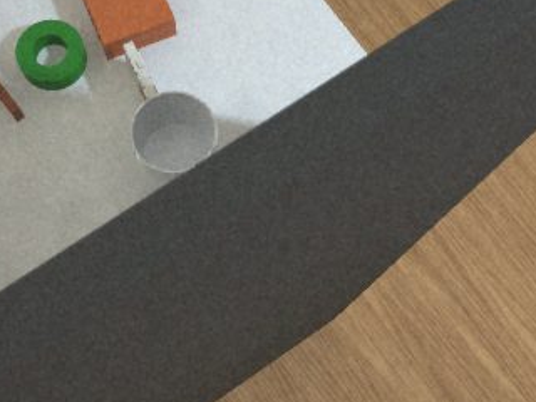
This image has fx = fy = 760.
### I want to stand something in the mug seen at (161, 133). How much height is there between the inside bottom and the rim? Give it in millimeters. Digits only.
56

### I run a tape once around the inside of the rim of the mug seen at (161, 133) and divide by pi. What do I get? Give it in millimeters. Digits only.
69

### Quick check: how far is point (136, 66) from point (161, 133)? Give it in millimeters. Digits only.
64

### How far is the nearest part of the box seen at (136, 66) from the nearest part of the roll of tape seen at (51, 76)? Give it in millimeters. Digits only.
39

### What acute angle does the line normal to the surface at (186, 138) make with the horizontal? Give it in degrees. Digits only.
90

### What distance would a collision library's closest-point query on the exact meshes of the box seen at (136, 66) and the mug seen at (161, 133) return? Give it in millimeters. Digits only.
6

